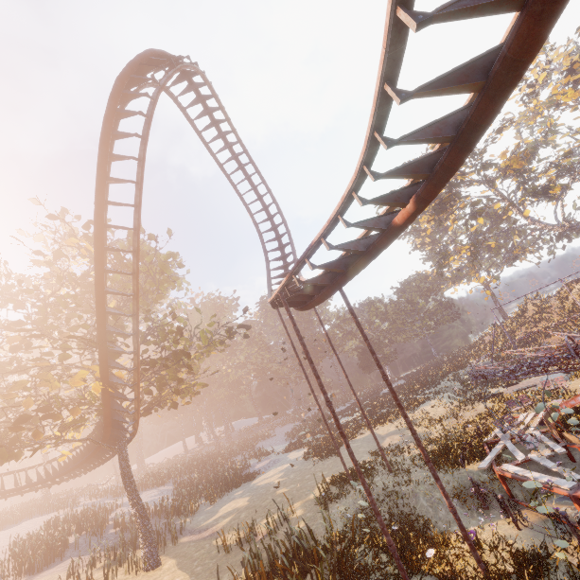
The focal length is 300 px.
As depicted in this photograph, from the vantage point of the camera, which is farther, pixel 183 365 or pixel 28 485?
pixel 28 485

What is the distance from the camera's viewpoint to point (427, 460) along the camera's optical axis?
9129 mm

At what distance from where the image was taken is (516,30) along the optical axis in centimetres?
324

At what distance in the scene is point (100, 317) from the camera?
41.1 feet

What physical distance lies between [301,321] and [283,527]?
183ft

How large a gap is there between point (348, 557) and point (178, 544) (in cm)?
1294

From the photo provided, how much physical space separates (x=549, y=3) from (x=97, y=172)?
42.9 ft

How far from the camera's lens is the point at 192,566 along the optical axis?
46.6ft

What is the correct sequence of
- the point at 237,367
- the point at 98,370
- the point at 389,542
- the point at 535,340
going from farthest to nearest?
the point at 237,367 > the point at 535,340 > the point at 98,370 > the point at 389,542

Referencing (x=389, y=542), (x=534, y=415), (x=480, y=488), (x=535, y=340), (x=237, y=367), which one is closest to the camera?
(x=389, y=542)

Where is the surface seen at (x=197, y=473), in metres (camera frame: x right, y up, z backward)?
(-12.31, -24.28, -39.42)

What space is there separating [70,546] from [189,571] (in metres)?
13.9

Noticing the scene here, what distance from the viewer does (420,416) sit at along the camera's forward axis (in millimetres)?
24536

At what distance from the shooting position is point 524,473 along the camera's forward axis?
1037 centimetres

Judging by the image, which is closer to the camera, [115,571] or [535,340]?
[115,571]

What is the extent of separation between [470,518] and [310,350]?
52.3 metres

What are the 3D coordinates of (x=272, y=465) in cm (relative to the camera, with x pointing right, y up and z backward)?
(-171, -1722, -2931)

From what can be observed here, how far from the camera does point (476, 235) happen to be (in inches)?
1503

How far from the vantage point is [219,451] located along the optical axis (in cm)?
4847

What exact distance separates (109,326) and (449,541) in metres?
15.3

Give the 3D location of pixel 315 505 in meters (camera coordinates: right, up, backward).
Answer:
(1.29, -11.11, -15.43)

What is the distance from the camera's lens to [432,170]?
18.0 ft

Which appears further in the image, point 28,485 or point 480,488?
point 28,485
